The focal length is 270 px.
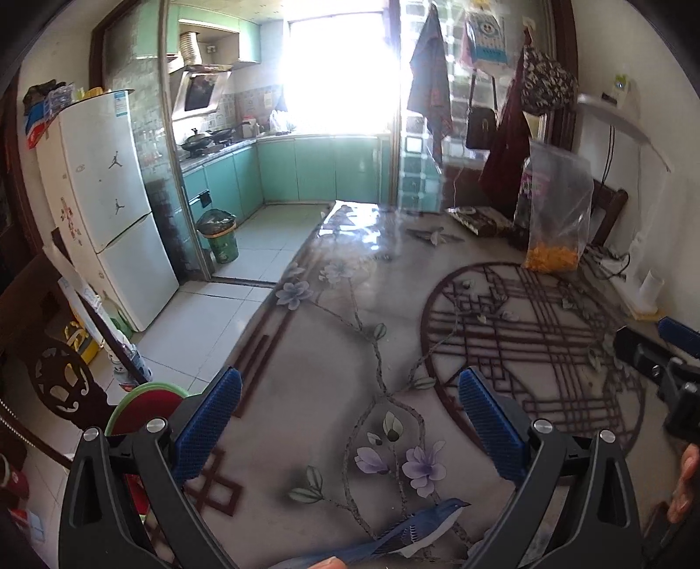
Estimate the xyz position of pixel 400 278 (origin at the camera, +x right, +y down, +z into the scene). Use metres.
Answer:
(0.083, -0.027, 0.441)

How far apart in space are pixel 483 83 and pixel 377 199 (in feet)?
6.076

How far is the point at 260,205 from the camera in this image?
2734 millimetres

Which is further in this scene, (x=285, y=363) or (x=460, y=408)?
(x=285, y=363)

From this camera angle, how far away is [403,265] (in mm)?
472

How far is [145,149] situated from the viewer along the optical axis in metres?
1.139

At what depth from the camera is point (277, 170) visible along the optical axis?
8.292 feet

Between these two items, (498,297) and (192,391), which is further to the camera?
(192,391)

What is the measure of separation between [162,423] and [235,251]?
2.067 meters

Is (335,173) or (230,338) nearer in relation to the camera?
(230,338)

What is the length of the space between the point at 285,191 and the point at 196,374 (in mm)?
2157

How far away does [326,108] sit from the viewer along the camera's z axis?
242.4cm

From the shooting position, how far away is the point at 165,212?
142.8 cm

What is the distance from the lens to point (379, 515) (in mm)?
177

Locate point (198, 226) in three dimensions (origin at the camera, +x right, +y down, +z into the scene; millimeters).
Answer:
(-1122, -499, 1710)

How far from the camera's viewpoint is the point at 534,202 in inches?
15.84

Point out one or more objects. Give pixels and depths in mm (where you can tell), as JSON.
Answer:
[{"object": "carved chair", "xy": [57, 377]}, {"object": "red-and-green basin", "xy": [144, 405], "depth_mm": 341}, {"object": "zip bag", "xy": [558, 209], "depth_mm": 404}, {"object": "lined green bin", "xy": [221, 237], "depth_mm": 1768}, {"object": "white fridge", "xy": [105, 196]}, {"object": "flower-patterned table", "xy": [332, 350], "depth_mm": 328}]

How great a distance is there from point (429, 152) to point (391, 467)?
1101 millimetres
